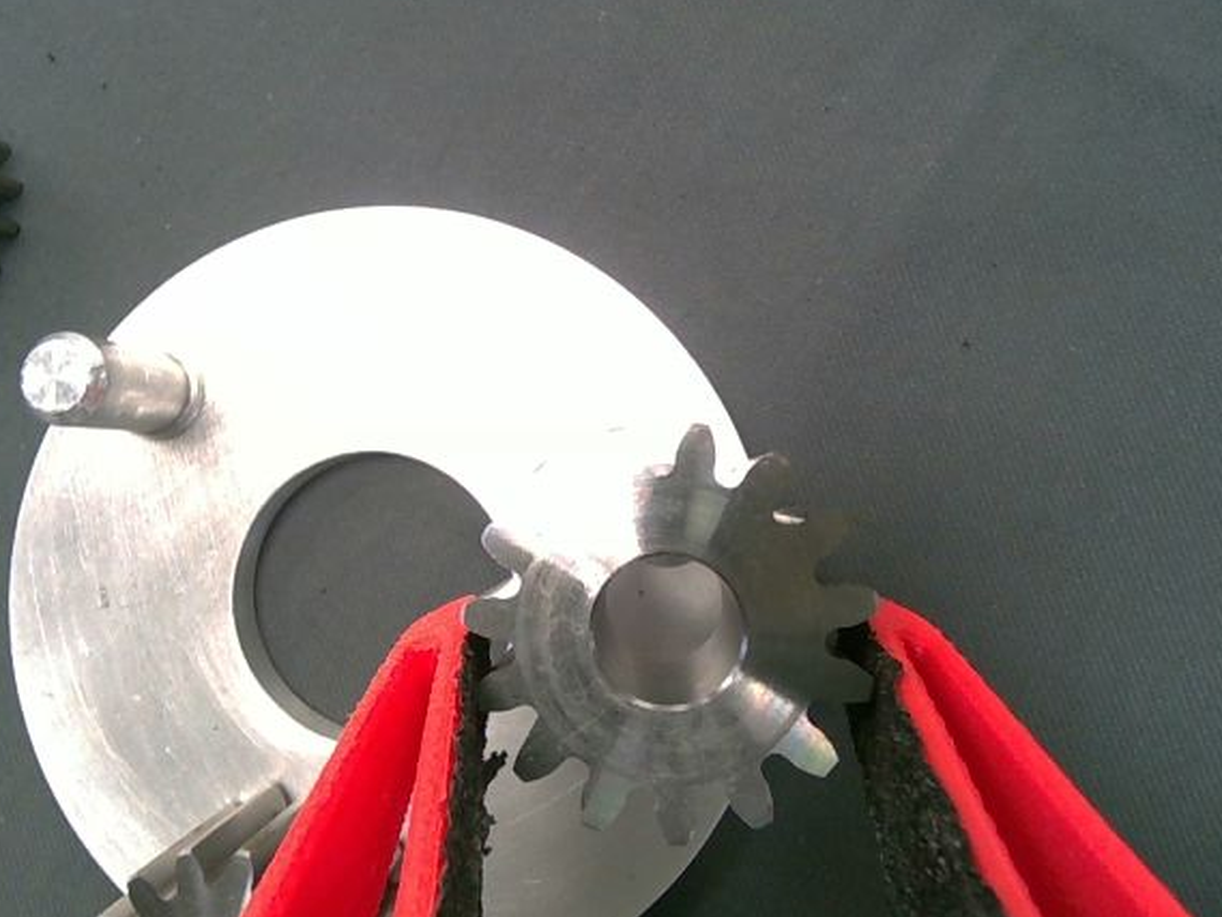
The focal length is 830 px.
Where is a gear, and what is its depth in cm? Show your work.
Pixel: (673, 699)
Edges: (613, 510), (766, 822)
Size in pixels = √((766 − 613)² + (822 − 510)²) = 347 px
True size ≈ 3.5 cm
Distance from the camera = focal length × true size / size in pixels = 830 × 3.5 / 347 = 8.4 cm
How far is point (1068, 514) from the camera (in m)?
0.137
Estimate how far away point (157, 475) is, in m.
0.144
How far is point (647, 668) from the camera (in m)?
0.084
